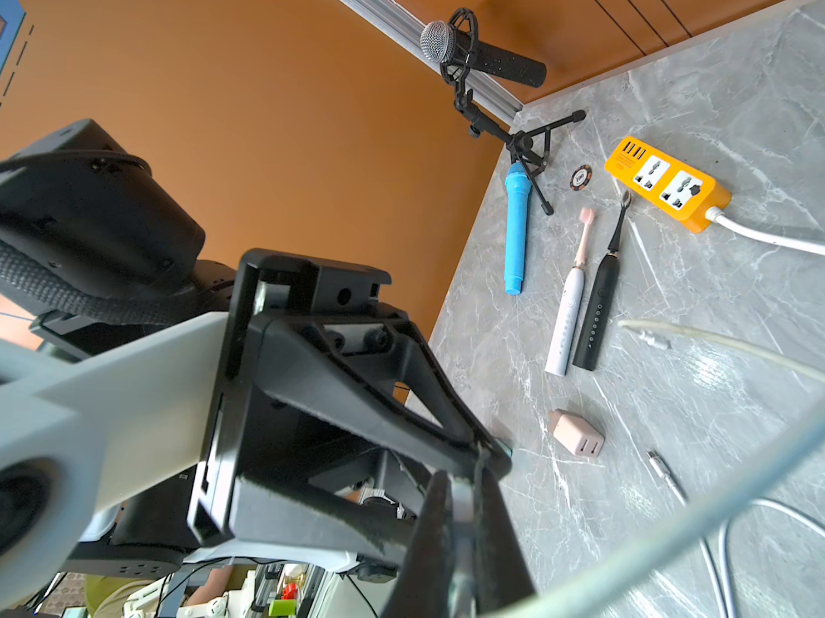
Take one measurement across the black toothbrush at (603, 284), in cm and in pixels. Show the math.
True span ≈ 22.0 cm
Edges: (583, 368), (627, 190)
Span in pixels = sqrt((627 - 583)^2 + (368 - 190)^2) = 183 px
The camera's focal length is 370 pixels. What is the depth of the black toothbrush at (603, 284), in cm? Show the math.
Distance from the camera = focal length * true span / span in pixels = 370 * 22.0 / 183 = 44.5 cm
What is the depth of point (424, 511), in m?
0.079
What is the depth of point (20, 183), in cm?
12.4
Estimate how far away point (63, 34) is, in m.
0.543
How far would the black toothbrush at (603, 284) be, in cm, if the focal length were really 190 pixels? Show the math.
Distance from the camera = focal length * true span / span in pixels = 190 * 22.0 / 183 = 22.8 cm
